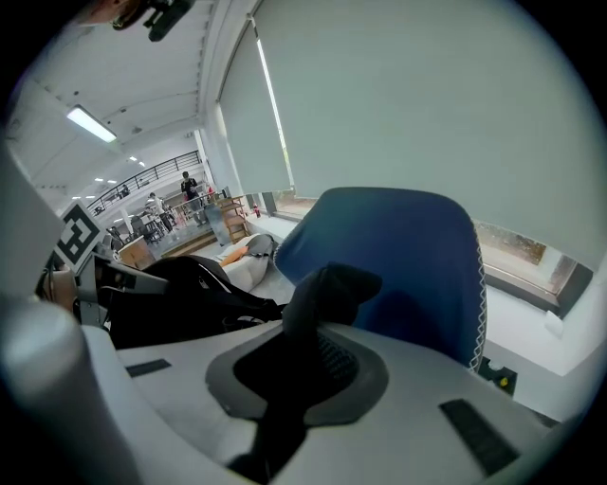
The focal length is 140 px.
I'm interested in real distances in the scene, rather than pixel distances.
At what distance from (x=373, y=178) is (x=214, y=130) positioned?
2.689m

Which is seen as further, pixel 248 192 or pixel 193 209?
pixel 193 209

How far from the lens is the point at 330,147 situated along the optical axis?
0.665 m

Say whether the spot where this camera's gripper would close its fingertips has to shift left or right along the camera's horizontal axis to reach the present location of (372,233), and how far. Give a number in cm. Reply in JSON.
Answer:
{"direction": "right", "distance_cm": 11.2}

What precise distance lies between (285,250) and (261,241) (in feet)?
3.137

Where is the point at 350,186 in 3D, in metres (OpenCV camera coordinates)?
(0.239, -0.312, 0.690)

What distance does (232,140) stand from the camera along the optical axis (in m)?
1.733

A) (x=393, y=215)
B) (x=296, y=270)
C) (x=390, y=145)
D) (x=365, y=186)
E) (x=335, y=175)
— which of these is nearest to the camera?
(x=393, y=215)

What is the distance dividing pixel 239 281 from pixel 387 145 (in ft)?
3.985

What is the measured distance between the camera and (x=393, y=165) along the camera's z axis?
0.479 metres

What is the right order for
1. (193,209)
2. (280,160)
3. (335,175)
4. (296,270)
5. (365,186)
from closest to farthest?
(296,270), (365,186), (335,175), (280,160), (193,209)

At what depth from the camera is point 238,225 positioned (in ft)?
7.972

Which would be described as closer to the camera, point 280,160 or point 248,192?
point 280,160

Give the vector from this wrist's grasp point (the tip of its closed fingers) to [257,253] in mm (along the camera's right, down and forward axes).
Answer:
(-351, 2, 961)

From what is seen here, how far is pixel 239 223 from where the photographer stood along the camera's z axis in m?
1.879

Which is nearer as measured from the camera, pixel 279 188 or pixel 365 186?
pixel 365 186

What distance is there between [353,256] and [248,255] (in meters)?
0.973

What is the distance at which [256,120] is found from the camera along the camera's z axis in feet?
3.457

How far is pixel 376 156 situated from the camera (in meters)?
0.515

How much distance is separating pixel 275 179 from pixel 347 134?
0.859 meters

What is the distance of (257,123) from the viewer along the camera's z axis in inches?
41.92

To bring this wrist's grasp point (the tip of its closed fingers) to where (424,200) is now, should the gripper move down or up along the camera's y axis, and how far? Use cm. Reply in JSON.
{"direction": "up", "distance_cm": 11.1}

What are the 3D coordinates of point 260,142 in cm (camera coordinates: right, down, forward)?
(-42.3, -100.3, 117.6)

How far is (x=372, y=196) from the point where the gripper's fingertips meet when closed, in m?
0.197

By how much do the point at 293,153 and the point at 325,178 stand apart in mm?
344

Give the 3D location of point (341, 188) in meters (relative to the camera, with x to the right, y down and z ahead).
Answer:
(0.070, -0.107, 0.252)

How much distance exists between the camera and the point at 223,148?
1.946m
